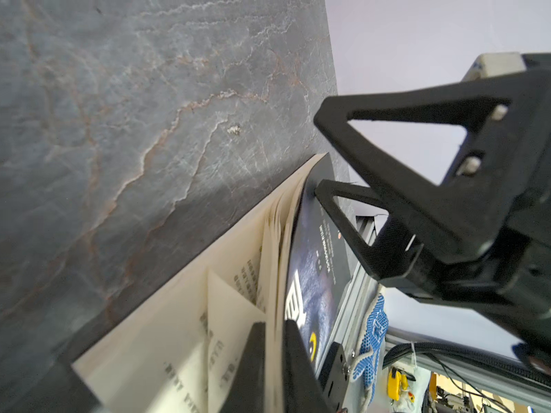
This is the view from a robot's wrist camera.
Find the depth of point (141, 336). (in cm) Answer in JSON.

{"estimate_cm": 9.2}

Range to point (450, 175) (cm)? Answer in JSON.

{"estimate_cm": 8.2}

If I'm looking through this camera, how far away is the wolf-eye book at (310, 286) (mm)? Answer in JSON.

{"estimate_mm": 188}

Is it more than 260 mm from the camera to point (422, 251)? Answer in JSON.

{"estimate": false}

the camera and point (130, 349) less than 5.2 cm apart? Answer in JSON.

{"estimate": false}

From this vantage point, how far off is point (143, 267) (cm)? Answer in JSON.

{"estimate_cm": 9.5}

